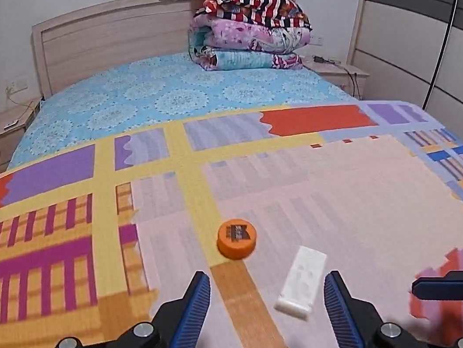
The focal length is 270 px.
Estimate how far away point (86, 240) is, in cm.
18.6
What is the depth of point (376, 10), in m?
1.59
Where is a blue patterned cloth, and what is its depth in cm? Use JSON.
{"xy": [162, 88], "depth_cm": 107.2}
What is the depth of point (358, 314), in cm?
8.7
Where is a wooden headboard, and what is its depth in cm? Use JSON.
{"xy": [76, 44], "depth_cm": 108.7}
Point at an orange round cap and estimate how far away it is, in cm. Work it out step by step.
Position in the image: (235, 235)
Edge pixels: (236, 218), (236, 259)
Span in the image = 259 − 218 = 41 px
Physical span ≈ 3.2 cm
Distance = focal length × physical span ÷ span in the image = 270 × 3.2 ÷ 41 = 21.1 cm
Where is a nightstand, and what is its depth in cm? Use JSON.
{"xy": [332, 72], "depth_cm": 166.2}
